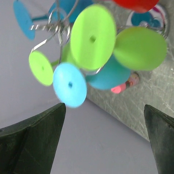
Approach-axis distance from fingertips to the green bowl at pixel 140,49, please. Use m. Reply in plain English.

The fingertips would draw level with the green bowl at pixel 140,49 after a forward move of 0.105 metres.

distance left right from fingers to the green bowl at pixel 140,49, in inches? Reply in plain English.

To be in line with the green bowl at pixel 140,49, the fingertips should slide 2.0 inches right.

